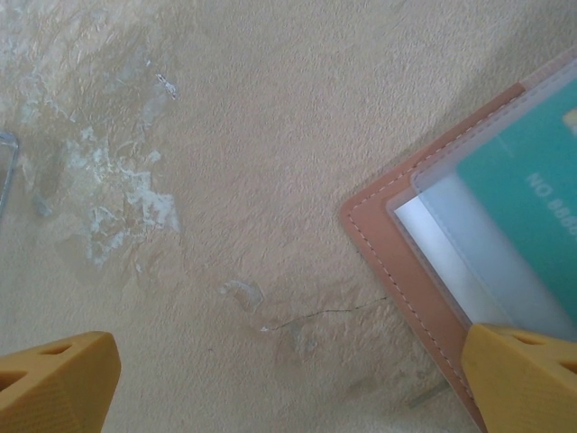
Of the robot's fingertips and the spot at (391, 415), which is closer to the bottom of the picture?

the spot at (391, 415)

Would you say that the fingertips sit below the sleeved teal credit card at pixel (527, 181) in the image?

yes

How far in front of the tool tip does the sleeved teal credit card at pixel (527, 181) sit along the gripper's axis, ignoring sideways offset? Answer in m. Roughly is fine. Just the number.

0.01

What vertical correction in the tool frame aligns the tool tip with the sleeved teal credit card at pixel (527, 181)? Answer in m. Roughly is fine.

up by 0.04

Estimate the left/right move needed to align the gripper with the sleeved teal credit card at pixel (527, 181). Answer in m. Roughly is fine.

right by 0.06

